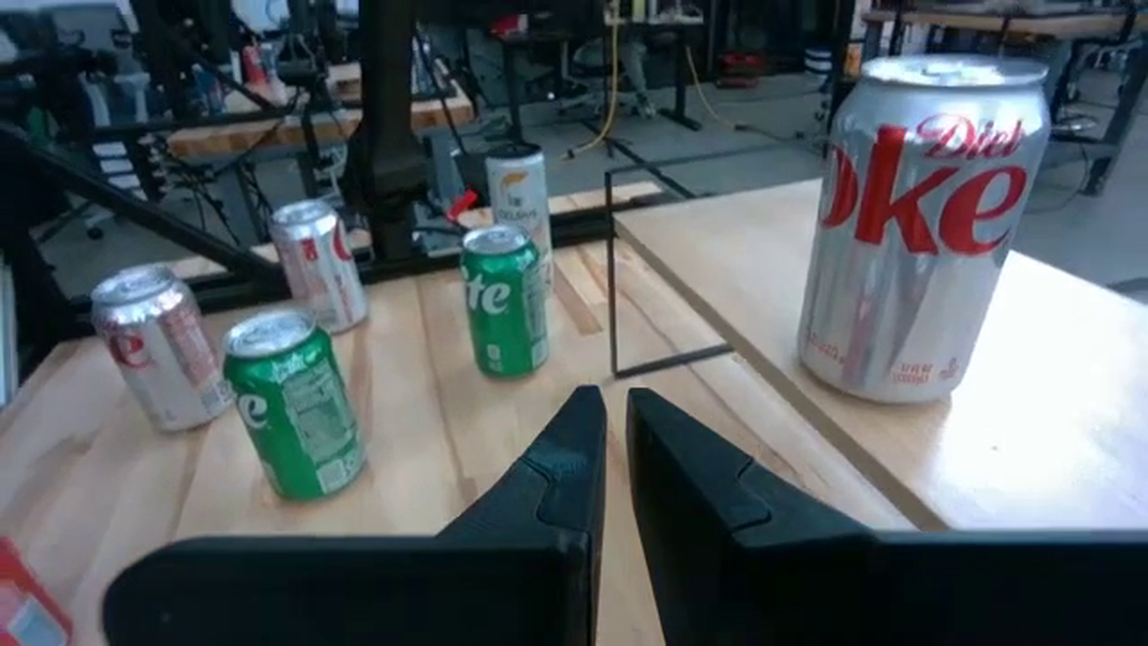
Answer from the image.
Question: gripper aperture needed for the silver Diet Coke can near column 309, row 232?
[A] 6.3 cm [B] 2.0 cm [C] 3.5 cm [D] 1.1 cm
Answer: A

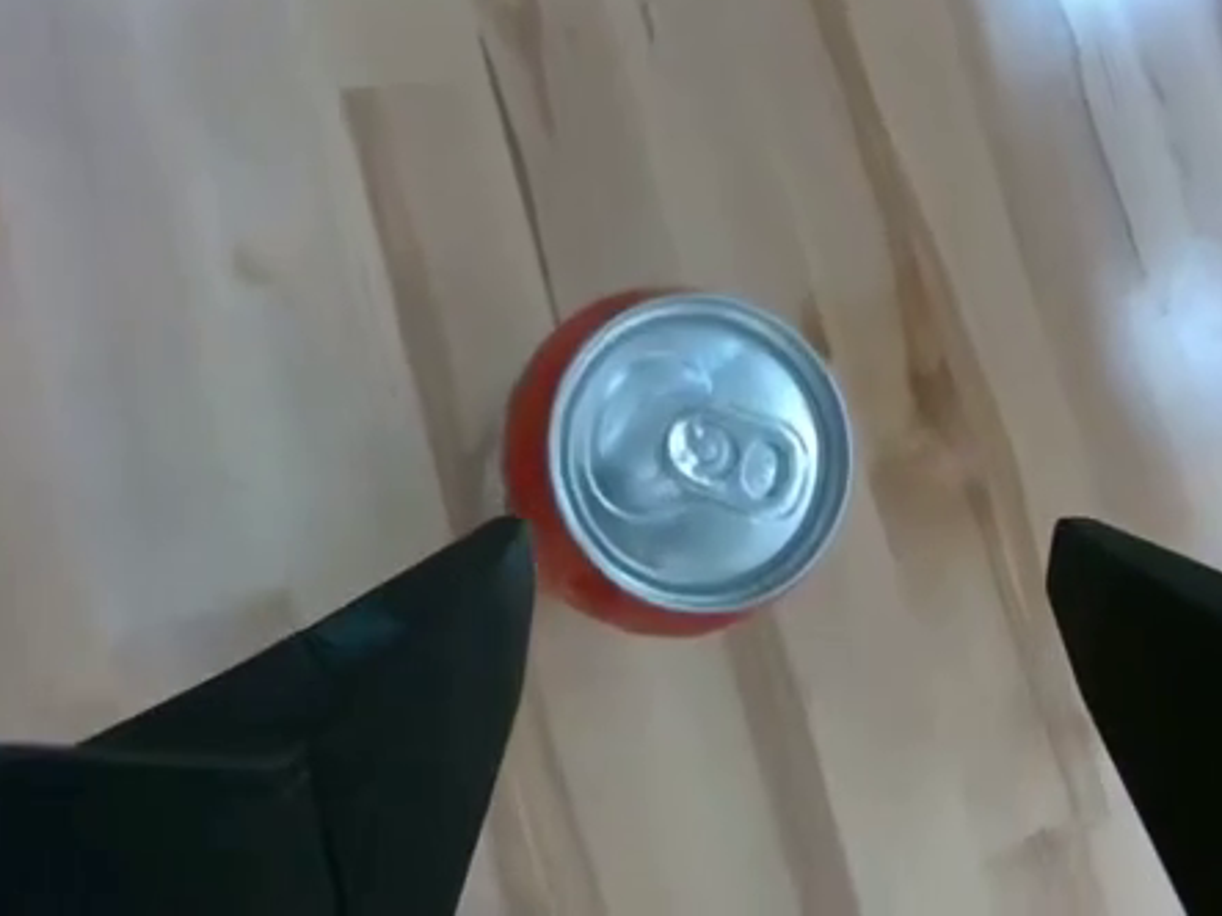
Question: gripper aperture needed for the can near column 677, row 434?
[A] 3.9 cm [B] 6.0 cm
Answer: B

